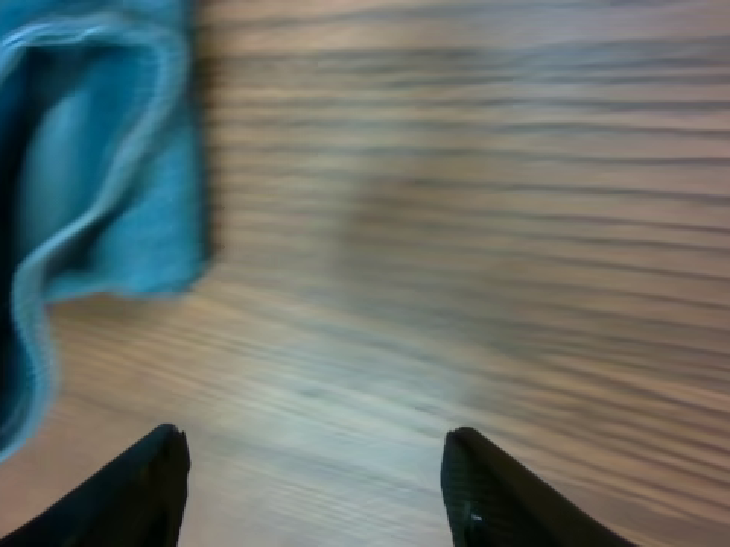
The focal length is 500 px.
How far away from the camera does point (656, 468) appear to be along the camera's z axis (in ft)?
0.635

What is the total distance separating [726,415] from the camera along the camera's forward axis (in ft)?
0.601

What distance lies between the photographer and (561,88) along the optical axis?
0.157m

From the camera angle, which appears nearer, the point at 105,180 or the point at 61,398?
the point at 105,180

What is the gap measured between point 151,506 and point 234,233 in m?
0.127

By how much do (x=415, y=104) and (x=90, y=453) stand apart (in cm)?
22.7

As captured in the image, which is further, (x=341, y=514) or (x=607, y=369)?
(x=341, y=514)

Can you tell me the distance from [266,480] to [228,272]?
4.00 inches

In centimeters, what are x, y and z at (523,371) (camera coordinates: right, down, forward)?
(5.8, 3.6, 18.9)

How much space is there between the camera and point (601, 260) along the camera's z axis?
17.2 cm

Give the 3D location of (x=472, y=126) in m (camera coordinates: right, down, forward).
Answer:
(0.034, -0.048, 0.164)

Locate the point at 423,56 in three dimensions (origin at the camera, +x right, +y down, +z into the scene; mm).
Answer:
(18, -69, 159)

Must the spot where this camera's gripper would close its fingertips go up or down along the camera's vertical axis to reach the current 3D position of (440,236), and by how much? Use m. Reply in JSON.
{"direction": "up", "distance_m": 0.048}

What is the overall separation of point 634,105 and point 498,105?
3.9 centimetres

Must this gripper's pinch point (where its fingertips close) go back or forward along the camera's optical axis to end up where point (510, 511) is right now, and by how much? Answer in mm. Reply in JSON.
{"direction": "back", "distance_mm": 27}

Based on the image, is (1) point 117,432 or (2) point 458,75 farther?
(1) point 117,432

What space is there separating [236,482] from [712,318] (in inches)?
7.90

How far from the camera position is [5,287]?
8.07 inches

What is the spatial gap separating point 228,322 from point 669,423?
0.169 m

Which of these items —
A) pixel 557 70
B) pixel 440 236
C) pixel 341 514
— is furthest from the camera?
pixel 341 514

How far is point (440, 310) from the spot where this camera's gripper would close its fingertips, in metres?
0.101

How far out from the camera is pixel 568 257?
0.569 ft

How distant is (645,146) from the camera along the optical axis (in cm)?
15.9

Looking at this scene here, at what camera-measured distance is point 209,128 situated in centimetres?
17.6

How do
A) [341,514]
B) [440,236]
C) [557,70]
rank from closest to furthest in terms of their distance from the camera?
1. [557,70]
2. [440,236]
3. [341,514]

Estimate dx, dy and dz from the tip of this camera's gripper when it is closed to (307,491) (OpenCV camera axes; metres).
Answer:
(-0.016, 0.065, 0.129)

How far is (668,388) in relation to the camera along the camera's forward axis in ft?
0.600
